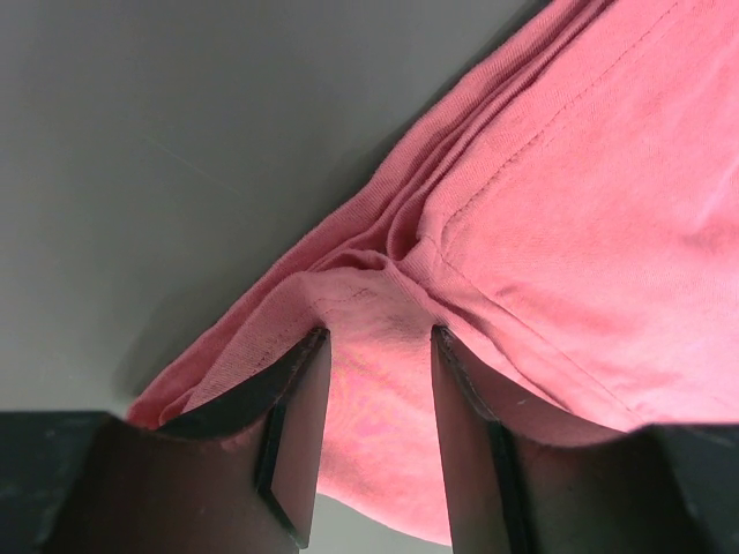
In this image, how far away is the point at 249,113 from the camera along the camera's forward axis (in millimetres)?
107

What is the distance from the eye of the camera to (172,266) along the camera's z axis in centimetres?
12.2

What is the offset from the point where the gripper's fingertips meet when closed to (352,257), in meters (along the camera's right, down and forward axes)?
(-0.007, -0.025, -0.021)

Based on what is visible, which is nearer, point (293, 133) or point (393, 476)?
point (293, 133)

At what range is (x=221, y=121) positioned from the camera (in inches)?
4.19

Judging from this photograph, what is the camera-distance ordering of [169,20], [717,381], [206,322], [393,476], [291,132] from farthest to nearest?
[717,381], [393,476], [206,322], [291,132], [169,20]

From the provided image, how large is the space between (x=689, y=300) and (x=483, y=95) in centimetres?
14.5

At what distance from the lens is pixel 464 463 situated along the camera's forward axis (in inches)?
3.34

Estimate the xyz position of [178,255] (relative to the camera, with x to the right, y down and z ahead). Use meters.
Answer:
(-0.053, -0.006, 0.121)

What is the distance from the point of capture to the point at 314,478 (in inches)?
4.52

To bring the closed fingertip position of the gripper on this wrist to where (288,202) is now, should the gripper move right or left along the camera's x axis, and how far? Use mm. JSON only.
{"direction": "left", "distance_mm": 25}

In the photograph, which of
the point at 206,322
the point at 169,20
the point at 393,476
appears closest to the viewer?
the point at 169,20

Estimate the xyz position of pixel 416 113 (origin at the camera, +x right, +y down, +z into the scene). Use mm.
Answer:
(11, -44, 120)

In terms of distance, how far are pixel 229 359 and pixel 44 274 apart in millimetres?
53

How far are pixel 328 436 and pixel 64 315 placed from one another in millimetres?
100

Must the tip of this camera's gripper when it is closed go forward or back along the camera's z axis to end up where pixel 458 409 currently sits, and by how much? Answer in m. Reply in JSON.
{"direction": "back", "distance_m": 0.058}

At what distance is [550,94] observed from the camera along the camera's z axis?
4.75 inches

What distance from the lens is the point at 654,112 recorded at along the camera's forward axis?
137 millimetres

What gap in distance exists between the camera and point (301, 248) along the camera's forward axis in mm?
128

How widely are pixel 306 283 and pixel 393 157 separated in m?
0.042

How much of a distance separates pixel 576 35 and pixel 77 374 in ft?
0.549

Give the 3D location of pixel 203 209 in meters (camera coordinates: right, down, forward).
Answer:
(-0.044, -0.018, 0.117)

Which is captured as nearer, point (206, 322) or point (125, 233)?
point (125, 233)

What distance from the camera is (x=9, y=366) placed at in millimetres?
124

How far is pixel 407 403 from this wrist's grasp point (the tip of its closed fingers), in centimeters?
4.1

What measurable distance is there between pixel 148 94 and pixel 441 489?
0.195m
